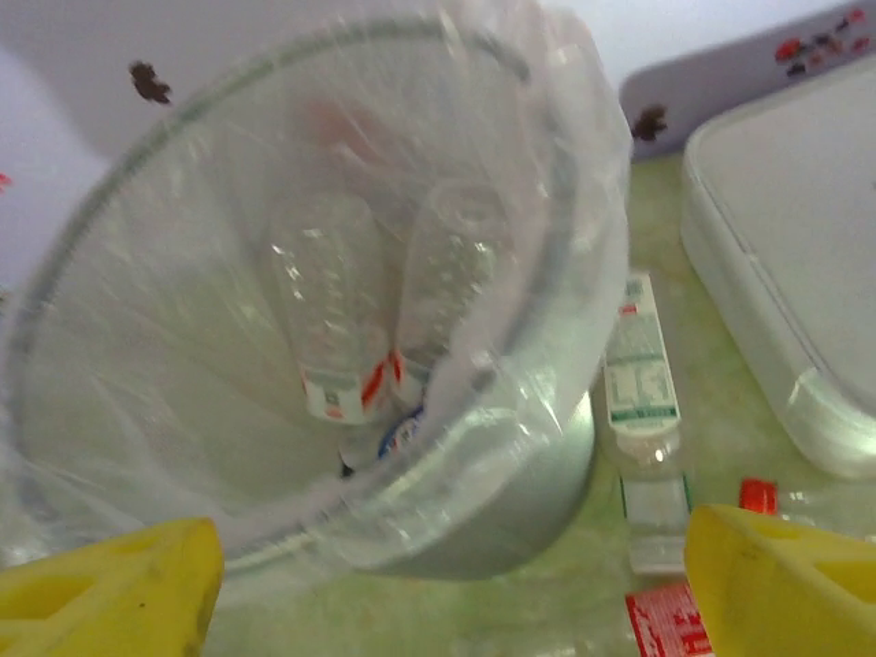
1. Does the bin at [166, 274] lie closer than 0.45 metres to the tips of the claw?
Yes
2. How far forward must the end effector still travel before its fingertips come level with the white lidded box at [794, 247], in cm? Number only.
24.9
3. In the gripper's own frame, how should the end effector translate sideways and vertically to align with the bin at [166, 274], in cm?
left 16.1; down 2.7
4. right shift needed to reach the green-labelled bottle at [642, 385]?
Yes
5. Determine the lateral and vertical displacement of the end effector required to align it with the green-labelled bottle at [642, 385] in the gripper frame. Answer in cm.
right 12.9; down 10.7
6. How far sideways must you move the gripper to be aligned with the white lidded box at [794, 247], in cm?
right 21.6
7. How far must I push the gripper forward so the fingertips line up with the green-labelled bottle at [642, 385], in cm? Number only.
23.1
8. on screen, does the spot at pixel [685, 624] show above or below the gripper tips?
Below
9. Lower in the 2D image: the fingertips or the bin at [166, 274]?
The fingertips
